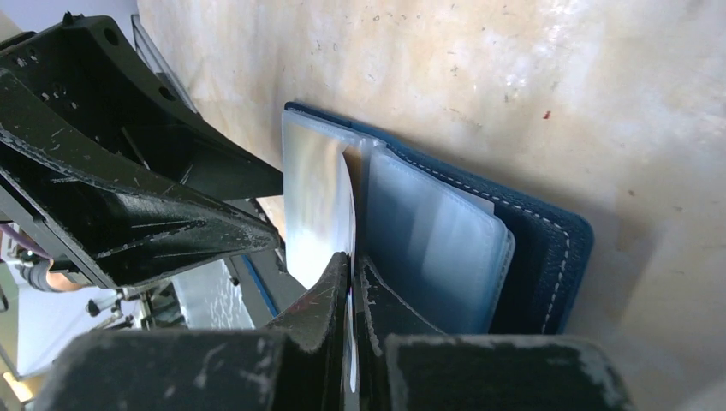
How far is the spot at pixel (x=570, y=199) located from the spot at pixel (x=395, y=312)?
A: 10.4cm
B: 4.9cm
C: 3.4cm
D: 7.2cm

B

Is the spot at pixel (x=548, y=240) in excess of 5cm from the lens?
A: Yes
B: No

A

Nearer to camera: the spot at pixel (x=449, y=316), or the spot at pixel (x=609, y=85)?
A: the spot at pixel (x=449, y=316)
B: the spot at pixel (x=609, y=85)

B

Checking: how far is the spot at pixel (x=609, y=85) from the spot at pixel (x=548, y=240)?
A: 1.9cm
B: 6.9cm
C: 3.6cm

C

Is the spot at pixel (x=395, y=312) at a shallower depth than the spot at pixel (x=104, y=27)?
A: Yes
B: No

A

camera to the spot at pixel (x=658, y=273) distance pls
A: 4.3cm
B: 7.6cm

B

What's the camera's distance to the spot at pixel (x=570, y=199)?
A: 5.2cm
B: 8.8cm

B

